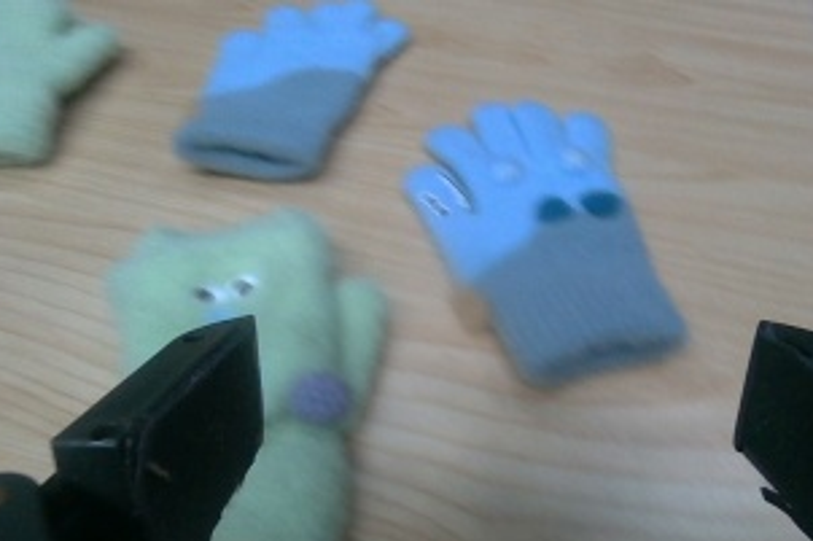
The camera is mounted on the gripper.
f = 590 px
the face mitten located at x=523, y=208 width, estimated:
6.9 centimetres
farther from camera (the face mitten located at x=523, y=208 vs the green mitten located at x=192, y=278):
The face mitten
